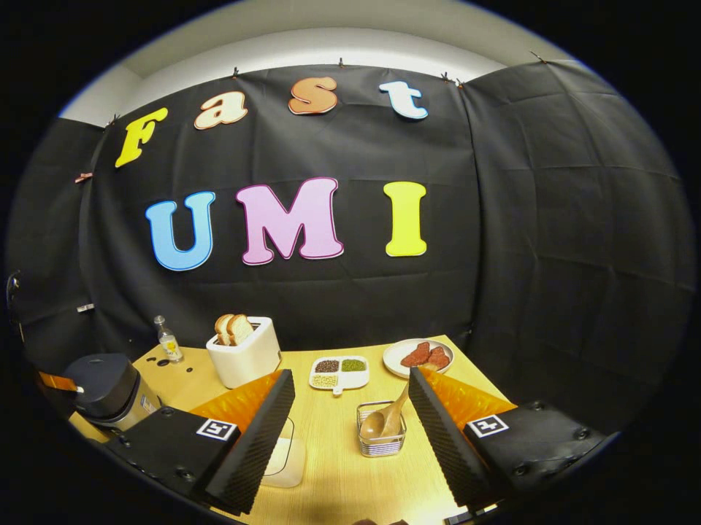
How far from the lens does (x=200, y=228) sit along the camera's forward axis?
0.720 meters

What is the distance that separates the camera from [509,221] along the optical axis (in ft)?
2.550

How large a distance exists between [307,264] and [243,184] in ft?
1.325

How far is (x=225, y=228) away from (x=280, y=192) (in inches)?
9.58

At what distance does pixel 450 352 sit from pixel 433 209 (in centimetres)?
59.6

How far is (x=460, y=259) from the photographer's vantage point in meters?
0.888

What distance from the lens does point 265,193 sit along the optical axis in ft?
2.445

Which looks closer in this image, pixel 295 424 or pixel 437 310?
pixel 295 424

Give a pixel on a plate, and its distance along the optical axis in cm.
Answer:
(393, 361), 58.9 cm

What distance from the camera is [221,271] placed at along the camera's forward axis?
748 mm

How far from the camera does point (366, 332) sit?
0.850 m

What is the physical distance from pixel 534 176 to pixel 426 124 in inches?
20.88

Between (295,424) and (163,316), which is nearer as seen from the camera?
(295,424)

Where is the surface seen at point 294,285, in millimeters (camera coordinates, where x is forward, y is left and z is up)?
(795, 195, -90)

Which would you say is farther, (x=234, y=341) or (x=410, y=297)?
(x=410, y=297)

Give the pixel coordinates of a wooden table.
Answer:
(348, 467)

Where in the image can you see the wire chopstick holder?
(381, 430)

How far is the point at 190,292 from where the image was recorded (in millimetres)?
732

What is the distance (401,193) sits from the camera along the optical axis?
2.722ft

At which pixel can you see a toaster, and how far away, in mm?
(244, 351), 467 mm

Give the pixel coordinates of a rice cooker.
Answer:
(104, 390)

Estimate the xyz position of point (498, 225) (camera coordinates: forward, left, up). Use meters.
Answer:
(0.825, -0.616, 0.178)
